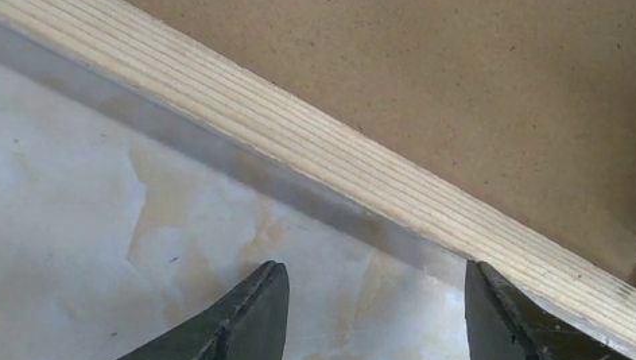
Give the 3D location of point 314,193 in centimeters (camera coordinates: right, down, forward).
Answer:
(0.0, 0.4, 15.6)

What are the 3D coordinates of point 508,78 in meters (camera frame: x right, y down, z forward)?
(0.052, -0.027, 0.154)

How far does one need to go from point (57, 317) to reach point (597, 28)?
0.16 m

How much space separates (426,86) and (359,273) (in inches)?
2.10

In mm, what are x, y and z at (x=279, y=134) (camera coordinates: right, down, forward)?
(-8, -10, 135)

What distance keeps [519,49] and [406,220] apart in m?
0.06

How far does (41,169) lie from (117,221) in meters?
0.02

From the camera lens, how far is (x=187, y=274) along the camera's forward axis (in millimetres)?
150

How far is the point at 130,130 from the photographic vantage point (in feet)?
0.47

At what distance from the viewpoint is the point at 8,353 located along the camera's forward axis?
14.2 centimetres

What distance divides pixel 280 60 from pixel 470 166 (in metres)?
0.06

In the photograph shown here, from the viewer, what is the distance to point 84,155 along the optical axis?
143 millimetres

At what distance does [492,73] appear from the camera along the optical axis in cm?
15.3

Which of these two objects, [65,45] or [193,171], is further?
[193,171]

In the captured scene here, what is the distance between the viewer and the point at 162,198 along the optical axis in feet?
0.48

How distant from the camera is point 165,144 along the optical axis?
0.15 m

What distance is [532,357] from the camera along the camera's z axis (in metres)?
0.08

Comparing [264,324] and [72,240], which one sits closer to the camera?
[264,324]

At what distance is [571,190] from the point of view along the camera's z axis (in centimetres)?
16.1

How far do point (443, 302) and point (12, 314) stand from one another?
0.11 meters
